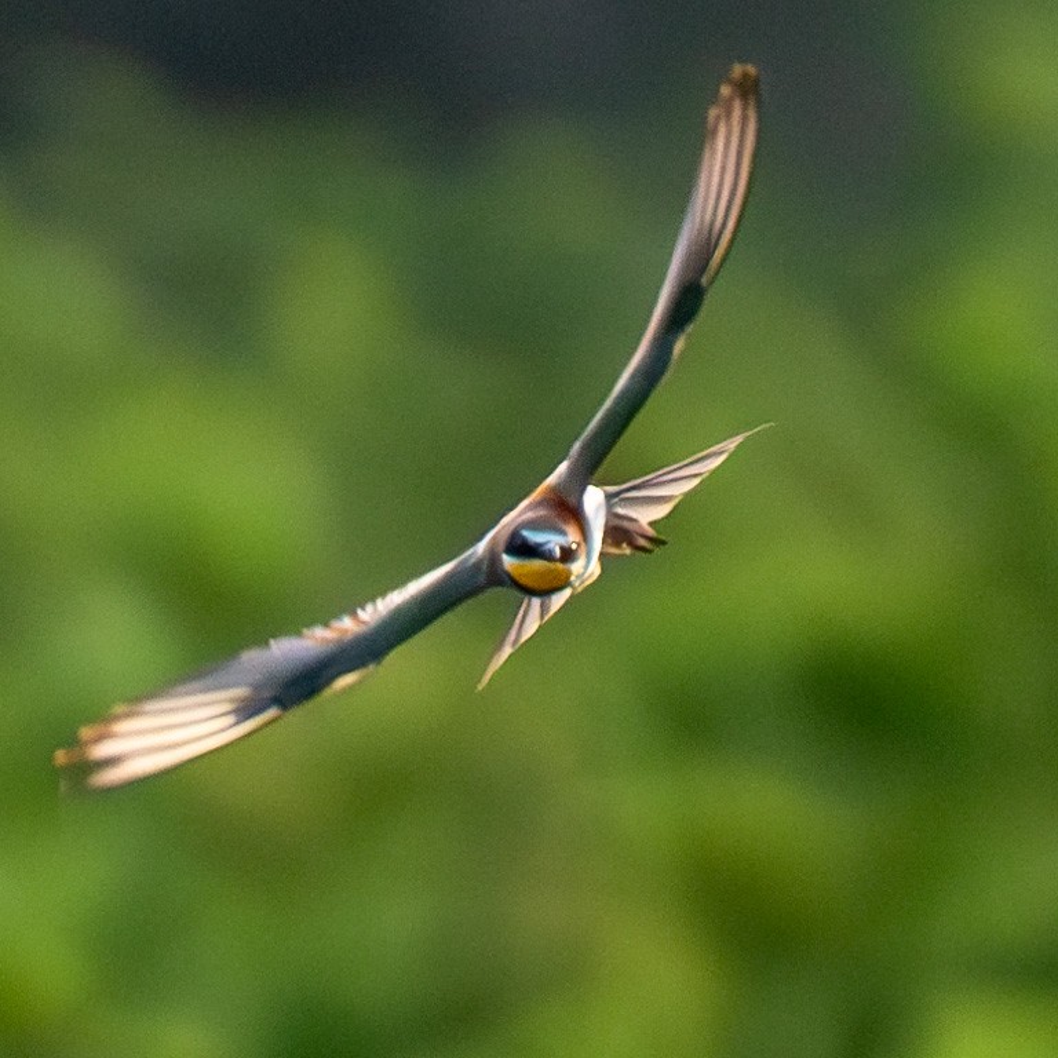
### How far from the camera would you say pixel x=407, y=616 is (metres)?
1.36 m

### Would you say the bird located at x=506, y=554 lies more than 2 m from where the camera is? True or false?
false

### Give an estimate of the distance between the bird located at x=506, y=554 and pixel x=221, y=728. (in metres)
0.13 m

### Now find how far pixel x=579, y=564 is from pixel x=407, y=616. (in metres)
0.08 m

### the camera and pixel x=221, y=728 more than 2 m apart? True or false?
false

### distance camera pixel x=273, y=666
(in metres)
1.35 m

